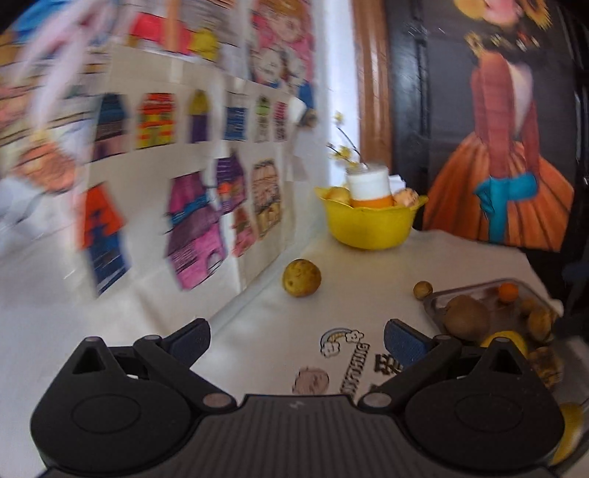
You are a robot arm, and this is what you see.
1. Looking at this photo, what's the depth of pixel (x=276, y=352)? A rough figure will do.
0.28 m.
2. Check which of pixel (x=306, y=155) and pixel (x=360, y=438) is farther from the camera.
Pixel (x=306, y=155).
3. At what distance from the camera does pixel (x=369, y=235) appear? A rough figure will do.
0.47 m.
4. How far is pixel (x=369, y=235) located from pixel (x=481, y=262)? A rough figure will do.
0.24 m.
5. What's the distance to pixel (x=402, y=155) from the camera position? A rough figure will do.
0.75 m.
6. distance from camera to pixel (x=481, y=262)? A rough figure will do.
0.45 m.
7. Range to pixel (x=86, y=199)? A rough figure will do.
0.14 m.
8. Please compute the straight-line distance between pixel (x=86, y=199) and pixel (x=360, y=438). A rough figure will do.
0.20 m.
